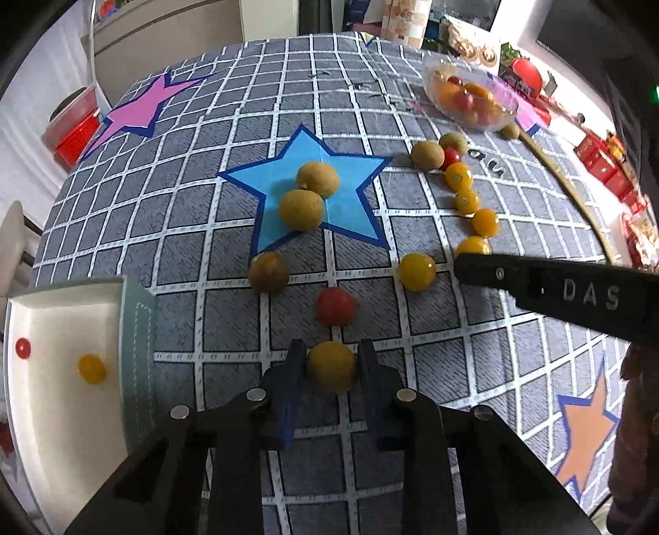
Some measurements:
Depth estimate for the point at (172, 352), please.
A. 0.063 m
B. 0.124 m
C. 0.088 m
B
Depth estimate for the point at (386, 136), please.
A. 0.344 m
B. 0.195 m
B
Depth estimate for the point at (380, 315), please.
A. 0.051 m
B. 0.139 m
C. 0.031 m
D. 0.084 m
B
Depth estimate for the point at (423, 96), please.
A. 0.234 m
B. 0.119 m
A
